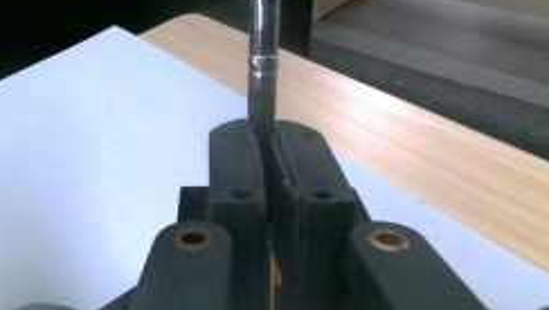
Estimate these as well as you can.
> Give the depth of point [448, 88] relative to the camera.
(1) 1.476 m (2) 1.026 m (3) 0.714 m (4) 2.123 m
1
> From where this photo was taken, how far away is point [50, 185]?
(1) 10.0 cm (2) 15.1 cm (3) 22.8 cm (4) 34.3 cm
4
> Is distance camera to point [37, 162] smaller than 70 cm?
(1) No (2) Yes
2
